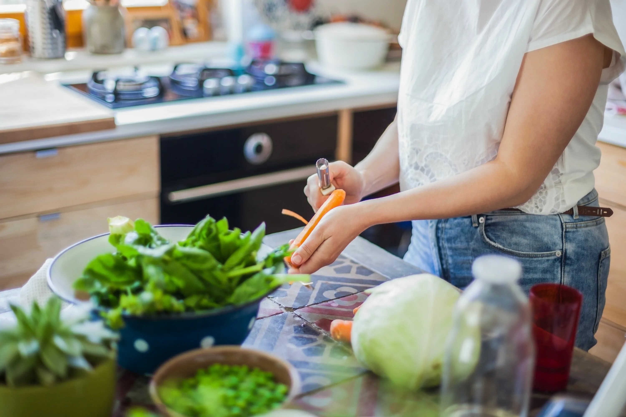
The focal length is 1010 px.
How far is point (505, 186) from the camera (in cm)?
148.4
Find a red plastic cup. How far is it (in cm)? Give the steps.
Location: (554, 334)
Endpoints: (550, 391), (556, 284)
Size in pixels = √((556 - 550)² + (391 - 284)²) = 107 px
Physical size ≈ 13.0 cm
Distance = focal length · physical size / size in pixels = 1010 · 13.0 / 107 = 122.7 cm
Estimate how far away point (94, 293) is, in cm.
117.8
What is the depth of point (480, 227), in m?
1.66
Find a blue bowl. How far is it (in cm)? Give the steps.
Location: (154, 328)
Endpoints: (49, 268), (241, 343)
Size in pixels = √((241 - 49)² + (343 - 268)²) = 206 px
Physical size ≈ 24.0 cm
Distance = focal length · physical size / size in pixels = 1010 · 24.0 / 206 = 117.7 cm
